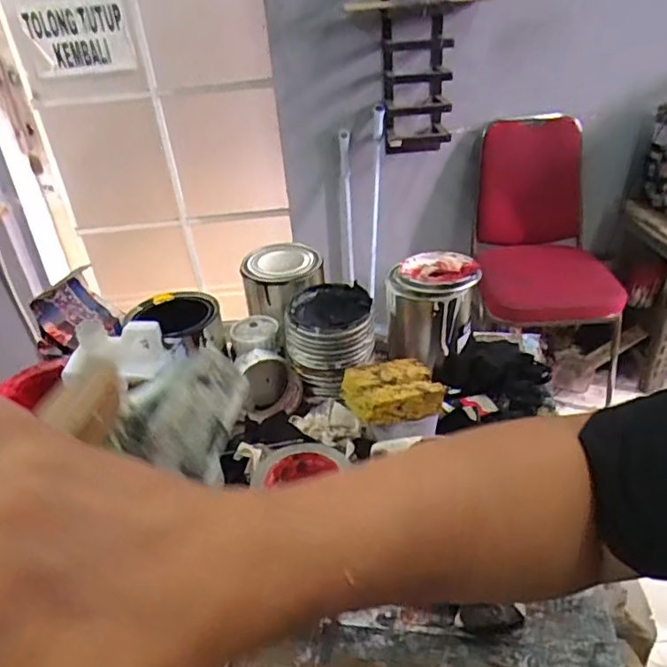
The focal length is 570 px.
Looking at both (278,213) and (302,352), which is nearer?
(302,352)

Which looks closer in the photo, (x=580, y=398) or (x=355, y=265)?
(x=580, y=398)

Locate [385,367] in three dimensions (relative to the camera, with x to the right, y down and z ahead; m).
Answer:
(0.058, 0.038, 0.646)

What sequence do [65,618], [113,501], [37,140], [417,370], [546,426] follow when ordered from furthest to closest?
[37,140]
[417,370]
[546,426]
[113,501]
[65,618]

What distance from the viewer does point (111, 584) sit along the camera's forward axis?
6.49 inches

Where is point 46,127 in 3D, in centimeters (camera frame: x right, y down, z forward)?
(-102.8, -73.6, 204.8)

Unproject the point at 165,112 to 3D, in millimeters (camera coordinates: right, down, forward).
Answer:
(-590, -776, 2012)

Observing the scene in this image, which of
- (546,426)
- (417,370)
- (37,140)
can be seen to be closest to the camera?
(546,426)

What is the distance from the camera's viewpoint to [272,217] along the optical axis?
7.226 feet

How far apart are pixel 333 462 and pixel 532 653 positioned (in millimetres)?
242

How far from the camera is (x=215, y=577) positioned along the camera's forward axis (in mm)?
187

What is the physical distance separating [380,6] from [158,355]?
1.59 meters

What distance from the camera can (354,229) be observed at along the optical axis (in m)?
2.09

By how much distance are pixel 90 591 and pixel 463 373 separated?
23.95 inches

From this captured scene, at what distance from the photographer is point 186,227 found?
222.2 cm

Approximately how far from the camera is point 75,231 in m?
2.25

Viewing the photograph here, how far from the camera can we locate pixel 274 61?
1635 millimetres

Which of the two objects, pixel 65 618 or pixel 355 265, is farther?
pixel 355 265

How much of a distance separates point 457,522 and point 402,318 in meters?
0.47

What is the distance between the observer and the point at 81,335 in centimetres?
49.3

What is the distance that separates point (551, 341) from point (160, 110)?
1688mm

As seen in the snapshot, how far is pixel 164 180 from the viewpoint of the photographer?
7.163 ft

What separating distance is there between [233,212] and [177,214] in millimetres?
251
